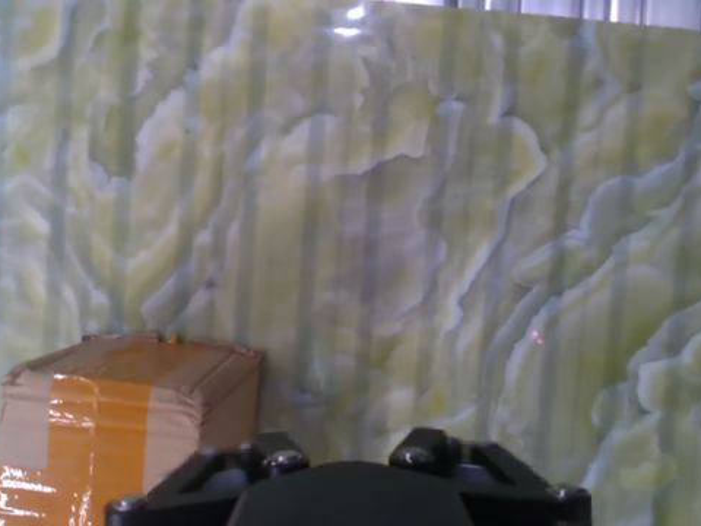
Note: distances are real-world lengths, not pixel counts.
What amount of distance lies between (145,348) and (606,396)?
0.285 m

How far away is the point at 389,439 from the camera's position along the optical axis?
419 mm

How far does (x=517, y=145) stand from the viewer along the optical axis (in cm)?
41.0

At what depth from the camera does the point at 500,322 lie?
1.362 ft

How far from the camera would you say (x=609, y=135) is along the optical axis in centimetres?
40.9

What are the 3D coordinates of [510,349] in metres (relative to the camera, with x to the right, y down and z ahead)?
(0.101, 0.055, 0.416)

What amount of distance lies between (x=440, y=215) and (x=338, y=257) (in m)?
0.070

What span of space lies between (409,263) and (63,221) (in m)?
0.217

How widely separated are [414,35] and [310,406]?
241 millimetres

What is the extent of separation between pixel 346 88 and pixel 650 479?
31.3 cm

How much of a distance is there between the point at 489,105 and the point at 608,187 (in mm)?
90

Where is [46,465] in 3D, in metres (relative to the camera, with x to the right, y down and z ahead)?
(-0.139, 0.092, 0.306)

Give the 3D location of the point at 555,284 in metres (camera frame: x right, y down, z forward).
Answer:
(0.129, 0.013, 0.414)

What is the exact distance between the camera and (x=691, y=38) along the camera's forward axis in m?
0.407

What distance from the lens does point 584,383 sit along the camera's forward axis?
1.367ft

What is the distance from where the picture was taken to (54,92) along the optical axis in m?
0.410

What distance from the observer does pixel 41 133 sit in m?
0.411

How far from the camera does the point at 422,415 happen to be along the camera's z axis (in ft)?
1.373
